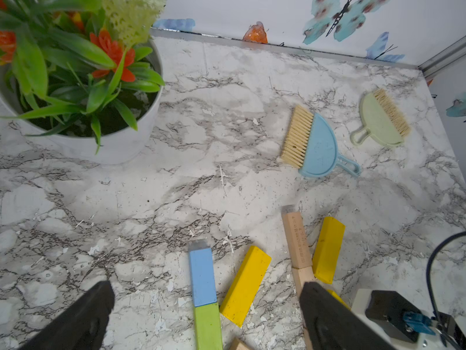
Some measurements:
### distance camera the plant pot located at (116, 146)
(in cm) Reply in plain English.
In camera coordinates, the plant pot located at (116, 146) has a depth of 18.0 centimeters.

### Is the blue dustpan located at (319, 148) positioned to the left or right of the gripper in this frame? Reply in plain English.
The blue dustpan located at (319, 148) is positioned to the gripper's right.

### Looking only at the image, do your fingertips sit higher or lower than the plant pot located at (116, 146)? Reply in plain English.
The fingertips are lower in the image.

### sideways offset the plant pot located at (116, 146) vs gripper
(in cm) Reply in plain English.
The side offset from the fingertips to the plant pot located at (116, 146) works out to 8.1 centimeters to the left.

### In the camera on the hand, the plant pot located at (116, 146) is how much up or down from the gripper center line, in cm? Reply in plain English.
The gripper's vertical error to the plant pot located at (116, 146), expressed in its own frame, is 3.1 centimeters up.

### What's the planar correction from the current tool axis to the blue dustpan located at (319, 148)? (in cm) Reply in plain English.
Aligning the claw with the blue dustpan located at (319, 148) in the tool frame takes 20.7 centimeters to the right and 2.7 centimeters down.

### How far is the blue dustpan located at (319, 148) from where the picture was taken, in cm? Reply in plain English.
Relative to the camera, the blue dustpan located at (319, 148) sits at a depth of 35.4 centimeters.

